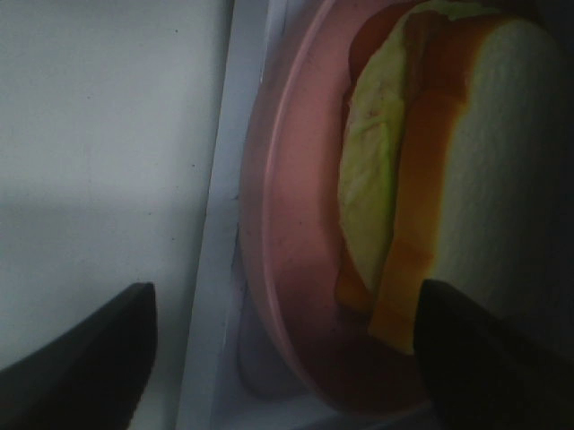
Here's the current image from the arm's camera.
Could you estimate how far the pink plate at pixel <303, 282> is from the camera?
A. 12 centimeters
B. 19 centimeters
B.
